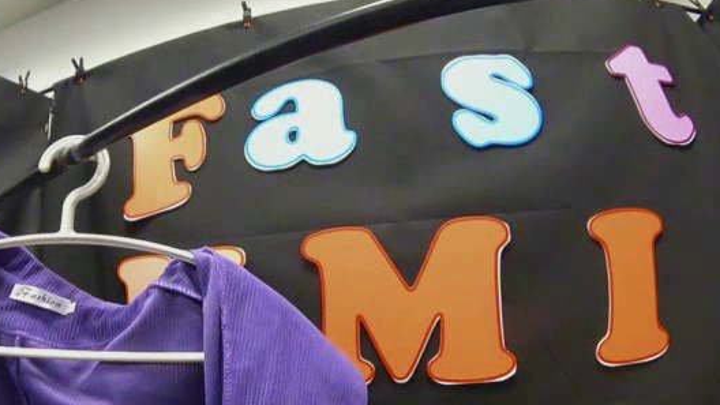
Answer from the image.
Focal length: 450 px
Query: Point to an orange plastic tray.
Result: I can't spot any orange plastic tray.
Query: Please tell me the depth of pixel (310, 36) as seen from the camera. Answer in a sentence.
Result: Pixel (310, 36) has a depth from the camera of 20.4 cm.
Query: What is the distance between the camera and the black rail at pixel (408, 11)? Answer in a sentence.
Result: The black rail at pixel (408, 11) appears at a camera distance of 18.6 cm.
